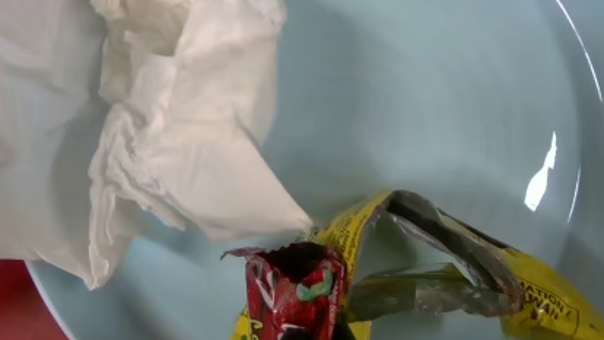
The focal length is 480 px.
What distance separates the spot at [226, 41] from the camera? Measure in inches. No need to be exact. The camera is 4 in from the spot at [226, 41].
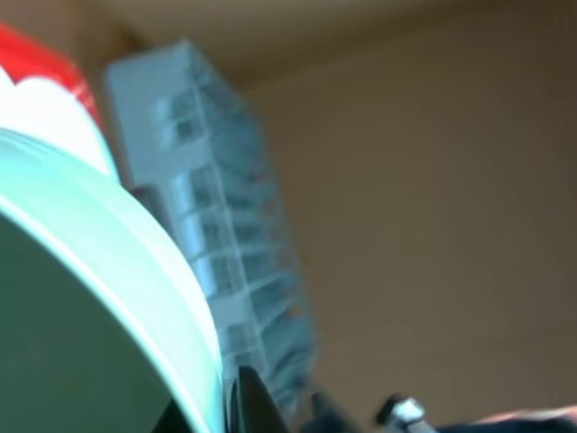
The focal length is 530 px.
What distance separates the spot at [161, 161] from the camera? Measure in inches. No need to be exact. The camera is 24 in from the spot at [161, 161].
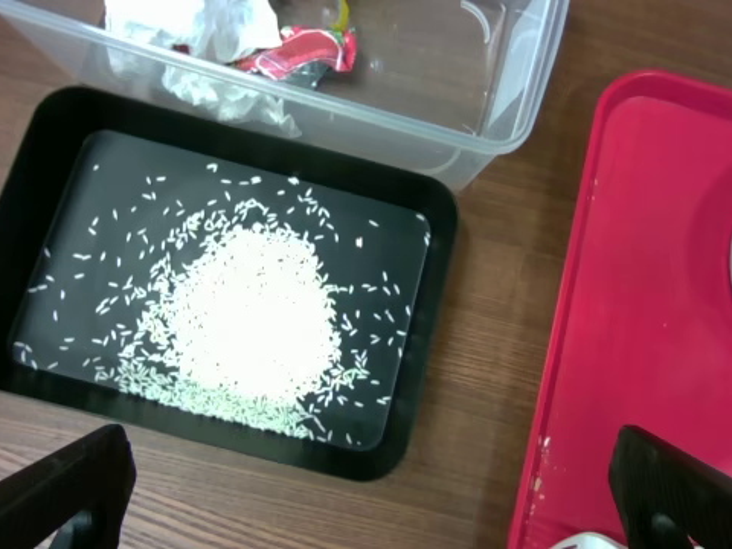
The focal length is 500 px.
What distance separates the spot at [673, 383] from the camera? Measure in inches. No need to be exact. The camera is 13 in from the spot at [673, 383].
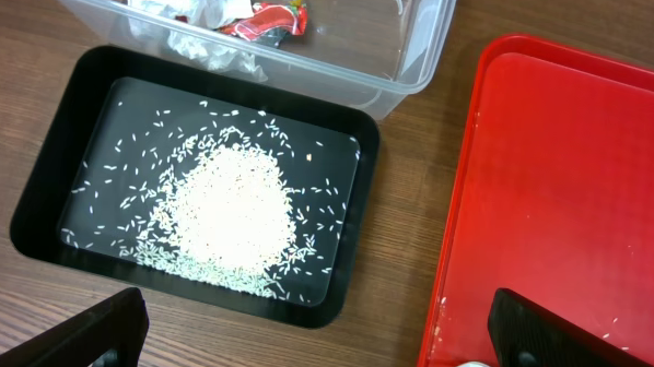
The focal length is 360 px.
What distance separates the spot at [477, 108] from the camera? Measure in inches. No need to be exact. The camera is 14 in from the spot at [477, 108].
